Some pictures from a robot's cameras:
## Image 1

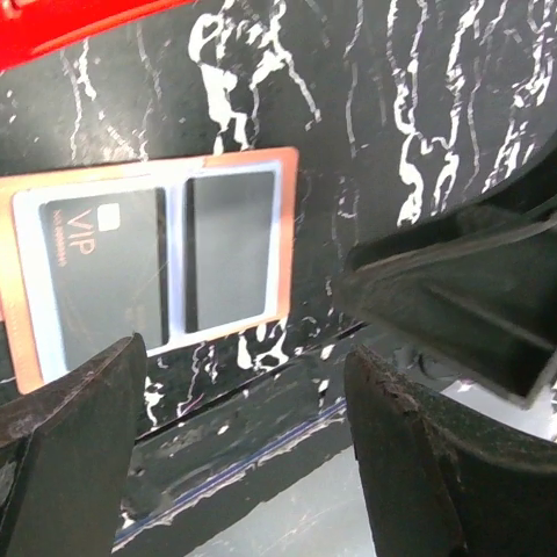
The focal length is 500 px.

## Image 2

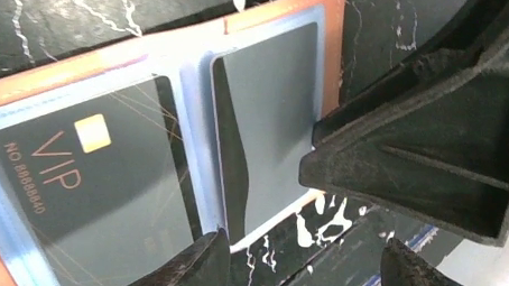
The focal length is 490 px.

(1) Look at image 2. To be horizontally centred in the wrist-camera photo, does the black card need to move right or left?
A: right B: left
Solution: A
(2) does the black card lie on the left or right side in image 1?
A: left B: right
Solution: A
